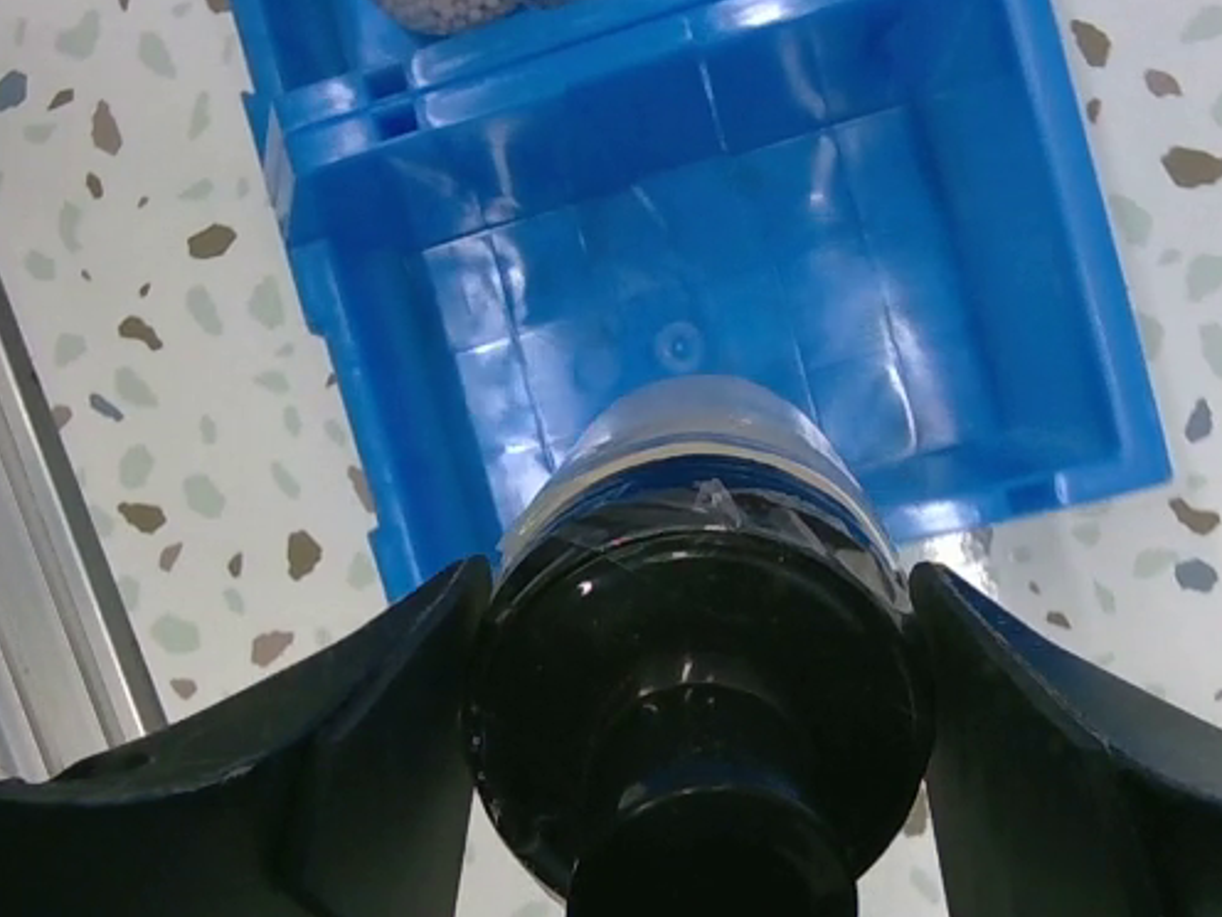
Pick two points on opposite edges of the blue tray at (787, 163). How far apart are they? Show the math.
Physical size ≈ 24.2 cm
Opposite edges: (294, 267), (1066, 73)
Size in the image = sqrt((1066 - 294)^2 + (267 - 73)^2) = 796 px
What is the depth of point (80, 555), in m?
0.391
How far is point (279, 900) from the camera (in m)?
0.076
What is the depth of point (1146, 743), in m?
0.078
